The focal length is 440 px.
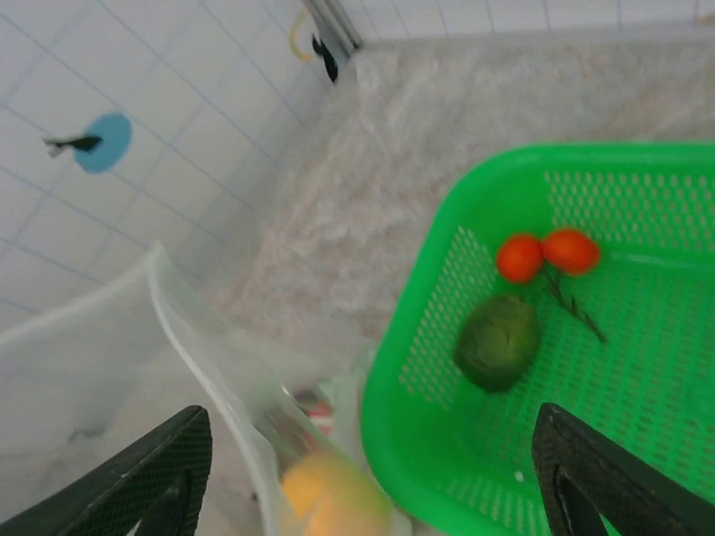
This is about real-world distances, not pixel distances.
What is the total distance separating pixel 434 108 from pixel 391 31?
0.726 ft

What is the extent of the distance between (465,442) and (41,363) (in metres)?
0.535

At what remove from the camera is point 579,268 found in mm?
334

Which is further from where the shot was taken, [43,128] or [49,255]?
[49,255]

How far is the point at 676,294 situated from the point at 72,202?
632 mm

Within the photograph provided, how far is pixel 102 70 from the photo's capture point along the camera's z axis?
1.690ft

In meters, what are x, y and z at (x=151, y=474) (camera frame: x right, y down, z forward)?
(-0.034, 0.034, 0.071)

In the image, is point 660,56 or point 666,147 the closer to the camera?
point 666,147

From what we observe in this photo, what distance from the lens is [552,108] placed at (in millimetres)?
453

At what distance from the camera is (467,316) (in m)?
0.357

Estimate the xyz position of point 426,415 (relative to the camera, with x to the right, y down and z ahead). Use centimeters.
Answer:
(4.8, 11.0, 32.6)

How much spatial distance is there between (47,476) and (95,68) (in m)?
0.548

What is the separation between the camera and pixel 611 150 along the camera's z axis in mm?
289

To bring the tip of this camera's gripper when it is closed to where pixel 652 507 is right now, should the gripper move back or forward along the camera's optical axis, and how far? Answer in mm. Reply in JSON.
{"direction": "back", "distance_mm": 39}

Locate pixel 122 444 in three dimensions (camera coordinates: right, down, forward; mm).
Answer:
(-310, 229, 561)

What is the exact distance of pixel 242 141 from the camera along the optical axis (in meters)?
0.672

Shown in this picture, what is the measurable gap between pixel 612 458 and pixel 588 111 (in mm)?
447

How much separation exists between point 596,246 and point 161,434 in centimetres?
33.6

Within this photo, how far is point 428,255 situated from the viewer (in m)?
0.330

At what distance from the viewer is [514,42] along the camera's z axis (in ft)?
1.732

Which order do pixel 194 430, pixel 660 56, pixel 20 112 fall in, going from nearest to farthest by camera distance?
pixel 194 430 < pixel 660 56 < pixel 20 112

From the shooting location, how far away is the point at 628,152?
282mm

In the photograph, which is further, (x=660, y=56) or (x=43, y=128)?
(x=43, y=128)

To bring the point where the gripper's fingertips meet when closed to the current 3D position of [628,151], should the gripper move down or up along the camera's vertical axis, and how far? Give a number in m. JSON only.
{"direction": "up", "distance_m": 0.111}

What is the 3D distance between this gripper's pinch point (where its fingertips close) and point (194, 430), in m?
0.036

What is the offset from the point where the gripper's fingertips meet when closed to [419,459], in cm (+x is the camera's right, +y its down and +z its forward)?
(3.6, 9.3, 19.6)

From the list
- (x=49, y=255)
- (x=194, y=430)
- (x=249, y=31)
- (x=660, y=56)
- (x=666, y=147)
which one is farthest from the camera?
(x=249, y=31)
